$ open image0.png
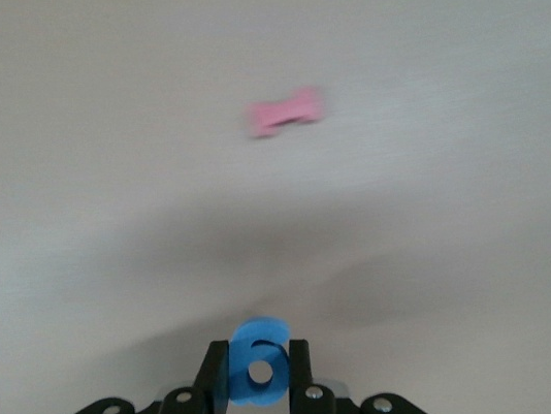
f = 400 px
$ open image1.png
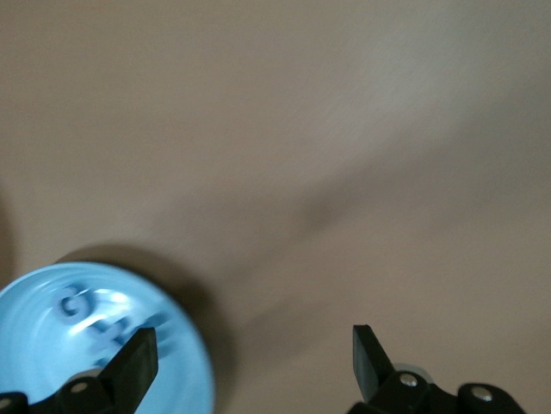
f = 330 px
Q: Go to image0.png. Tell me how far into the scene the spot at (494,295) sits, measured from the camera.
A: 0.193 m
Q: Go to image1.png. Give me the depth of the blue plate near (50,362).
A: 0.267 m
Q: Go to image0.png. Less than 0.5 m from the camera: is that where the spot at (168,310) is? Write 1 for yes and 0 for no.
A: 1
